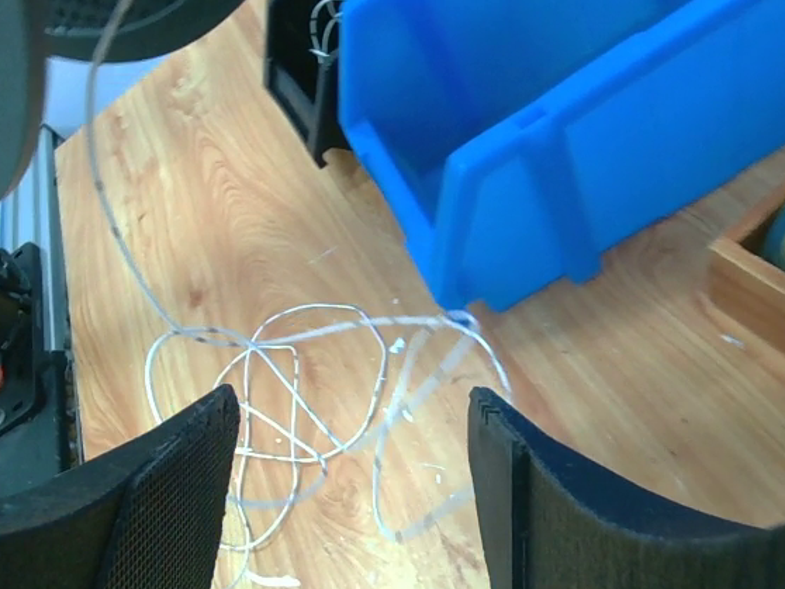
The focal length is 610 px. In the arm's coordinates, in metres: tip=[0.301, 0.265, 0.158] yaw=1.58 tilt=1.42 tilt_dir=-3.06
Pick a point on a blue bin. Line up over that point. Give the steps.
Blue bin: at (556, 108)
Spot straight below the gripper: (507, 525)
Offset right in the image ≈ 0.059 m
Offset up in the image ≈ 0.113 m
Image right, in the arm's axes = (cos(yaw), sin(yaw)) = (cos(1.58), sin(1.58)) = (-0.009, 1.000)
Image up, in the arm's axes = (-sin(yaw), cos(yaw)) = (-1.000, -0.009)
Move = offset right · image right + offset up · image up = 0.059 · (-0.009, 1.000) + 0.113 · (-1.000, -0.009) = (-0.114, 0.058) m
New position = tip + move = (0.301, 0.265) + (-0.114, 0.058) = (0.187, 0.323) m
Distance to move = √((-0.114)² + 0.058²) = 0.128 m
Lined up before the move (within 0.02 m)? 0.128 ≥ 0.02, so no
